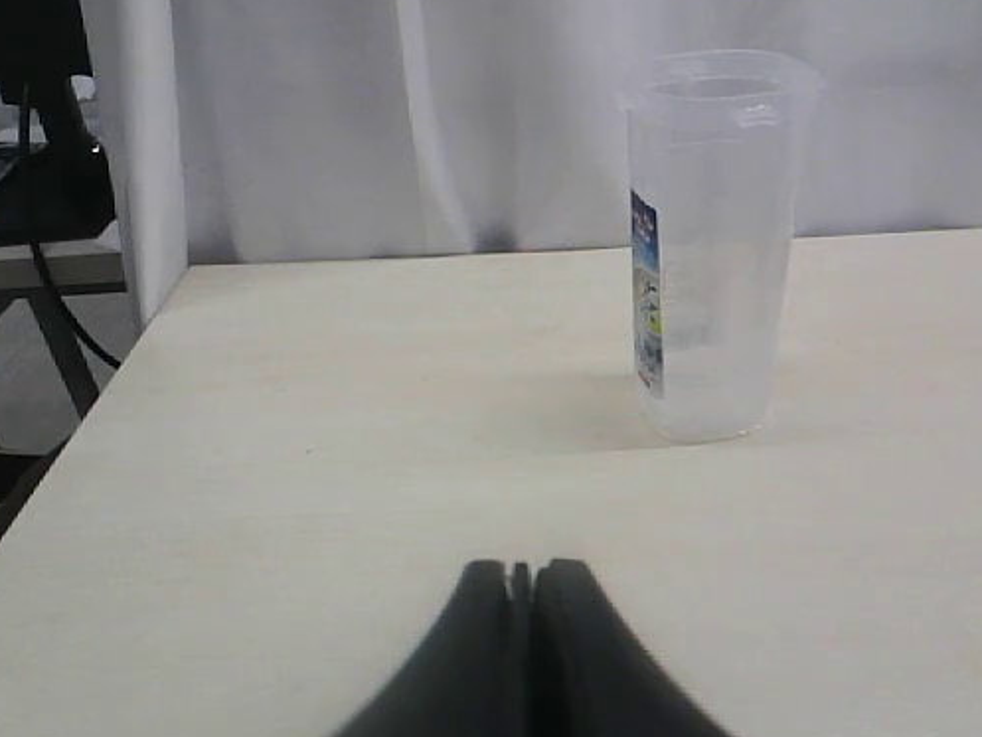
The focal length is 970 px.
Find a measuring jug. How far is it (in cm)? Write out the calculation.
Location: (712, 244)
Endpoints: (669, 437), (729, 50)
Size in the image = √((729 − 669)² + (437 − 50)²) = 392 px
Actual size ≈ 18.1 cm
Depth = focal length × actual size ÷ size in the image = 970 × 18.1 ÷ 392 = 44.8 cm
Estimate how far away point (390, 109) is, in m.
0.620
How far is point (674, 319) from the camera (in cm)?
44.1
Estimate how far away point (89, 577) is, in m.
0.416
